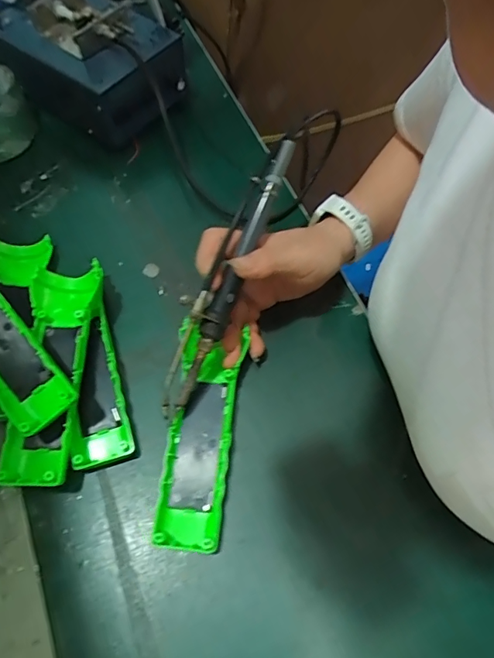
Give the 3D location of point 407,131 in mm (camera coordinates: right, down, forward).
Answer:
(140, -172, 398)

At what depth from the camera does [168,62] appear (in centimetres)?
44.7

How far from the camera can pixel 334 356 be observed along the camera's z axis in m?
0.377

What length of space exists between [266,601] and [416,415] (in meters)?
0.154

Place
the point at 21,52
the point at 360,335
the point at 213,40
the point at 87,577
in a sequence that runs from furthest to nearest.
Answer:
the point at 213,40 > the point at 21,52 > the point at 360,335 > the point at 87,577

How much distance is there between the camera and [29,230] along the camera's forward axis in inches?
17.04

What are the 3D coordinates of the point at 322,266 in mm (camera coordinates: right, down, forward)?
(55, -46, 336)

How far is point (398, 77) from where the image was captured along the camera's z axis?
0.752 m

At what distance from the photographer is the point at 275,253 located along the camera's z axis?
32.2cm

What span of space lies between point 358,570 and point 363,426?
9.9 centimetres

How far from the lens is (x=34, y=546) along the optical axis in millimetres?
309

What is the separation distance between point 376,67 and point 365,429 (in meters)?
0.626

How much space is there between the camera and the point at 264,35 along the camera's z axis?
60.2cm

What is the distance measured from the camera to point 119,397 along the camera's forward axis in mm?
341

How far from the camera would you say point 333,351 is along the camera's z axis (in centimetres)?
37.9

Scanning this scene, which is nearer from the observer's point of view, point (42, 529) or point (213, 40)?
point (42, 529)

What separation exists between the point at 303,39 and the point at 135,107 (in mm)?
326

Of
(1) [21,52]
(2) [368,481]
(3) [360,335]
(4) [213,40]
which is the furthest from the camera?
(4) [213,40]

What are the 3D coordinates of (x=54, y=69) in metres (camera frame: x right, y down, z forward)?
(-0.181, -0.245, 0.432)

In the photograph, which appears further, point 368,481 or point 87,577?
point 368,481

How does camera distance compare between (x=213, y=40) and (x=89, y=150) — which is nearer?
(x=89, y=150)

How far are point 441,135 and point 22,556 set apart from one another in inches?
15.15

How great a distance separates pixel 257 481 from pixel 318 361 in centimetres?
10.8
